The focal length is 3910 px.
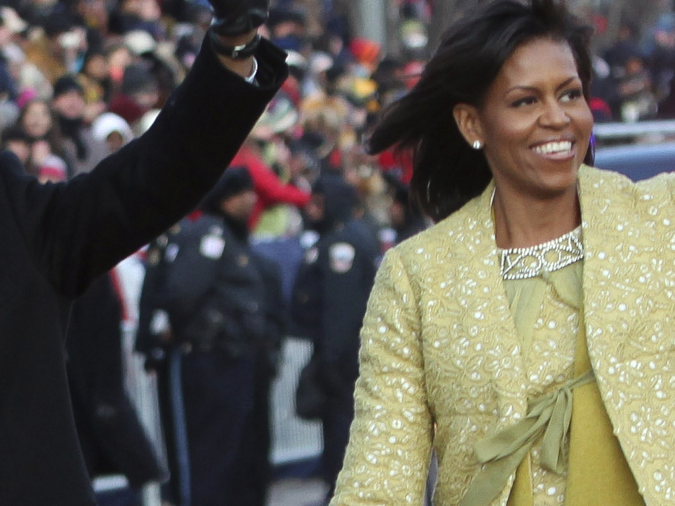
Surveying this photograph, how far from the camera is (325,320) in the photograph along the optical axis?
887 inches

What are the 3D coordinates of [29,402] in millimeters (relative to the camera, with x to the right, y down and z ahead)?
(-584, 284, 7405)

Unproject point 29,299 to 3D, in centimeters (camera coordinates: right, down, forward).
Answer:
(-59, 9, 750)

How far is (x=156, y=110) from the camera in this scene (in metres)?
29.6

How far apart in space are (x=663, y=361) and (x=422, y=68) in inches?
45.7

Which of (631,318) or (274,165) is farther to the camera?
(274,165)

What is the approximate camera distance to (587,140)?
7.79m

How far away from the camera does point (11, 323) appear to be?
24.4ft

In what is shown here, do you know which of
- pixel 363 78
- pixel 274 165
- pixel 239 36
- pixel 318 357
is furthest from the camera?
pixel 363 78

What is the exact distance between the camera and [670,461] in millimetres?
7181

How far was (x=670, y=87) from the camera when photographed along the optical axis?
2204cm

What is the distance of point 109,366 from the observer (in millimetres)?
18937

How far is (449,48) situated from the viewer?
26.0ft

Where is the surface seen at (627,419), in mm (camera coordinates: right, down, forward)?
(536, 309, 7242)

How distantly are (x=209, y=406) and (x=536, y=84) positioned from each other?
46.3 ft

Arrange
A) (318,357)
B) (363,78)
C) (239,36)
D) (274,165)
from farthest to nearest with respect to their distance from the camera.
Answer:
(363,78) → (274,165) → (318,357) → (239,36)

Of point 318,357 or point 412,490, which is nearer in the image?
point 412,490

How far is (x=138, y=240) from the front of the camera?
24.6 ft

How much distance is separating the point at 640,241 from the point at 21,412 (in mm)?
1232

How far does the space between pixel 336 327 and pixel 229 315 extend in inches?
44.1

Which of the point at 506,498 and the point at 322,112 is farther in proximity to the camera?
the point at 322,112

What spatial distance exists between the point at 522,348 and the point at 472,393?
13 centimetres

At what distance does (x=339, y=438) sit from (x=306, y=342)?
233cm
